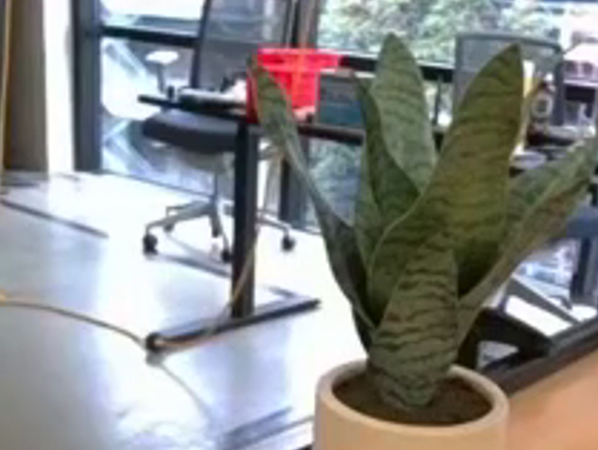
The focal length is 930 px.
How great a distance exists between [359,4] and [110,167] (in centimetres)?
179.5

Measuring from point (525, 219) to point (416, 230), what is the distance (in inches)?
2.47

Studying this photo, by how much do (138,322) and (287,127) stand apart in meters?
2.828

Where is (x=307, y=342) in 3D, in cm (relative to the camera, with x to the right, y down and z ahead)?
(3.5, 40.2, 315.0)

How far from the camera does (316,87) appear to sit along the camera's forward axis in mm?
2608

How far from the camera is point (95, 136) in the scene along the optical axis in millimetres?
5084

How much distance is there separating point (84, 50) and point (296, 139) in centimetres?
477.0

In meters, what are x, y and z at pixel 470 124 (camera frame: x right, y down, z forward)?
(0.072, -0.041, 0.385)

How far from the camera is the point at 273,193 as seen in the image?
370.4cm

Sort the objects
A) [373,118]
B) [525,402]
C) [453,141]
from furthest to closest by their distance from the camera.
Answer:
1. [525,402]
2. [373,118]
3. [453,141]

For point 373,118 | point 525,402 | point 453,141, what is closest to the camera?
point 453,141

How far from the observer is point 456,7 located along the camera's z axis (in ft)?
12.461

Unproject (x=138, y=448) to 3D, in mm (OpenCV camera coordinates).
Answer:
(-399, 564, 2329)

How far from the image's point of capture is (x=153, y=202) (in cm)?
495.8

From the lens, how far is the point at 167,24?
4722 mm

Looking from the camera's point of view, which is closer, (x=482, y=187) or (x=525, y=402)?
(x=482, y=187)

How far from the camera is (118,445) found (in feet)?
7.685

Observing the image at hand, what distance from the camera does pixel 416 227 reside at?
40.6 centimetres

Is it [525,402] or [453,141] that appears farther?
[525,402]

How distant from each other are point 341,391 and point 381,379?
0.025 m

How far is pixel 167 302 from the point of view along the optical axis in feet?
11.265

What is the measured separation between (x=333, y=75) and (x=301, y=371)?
0.917 m
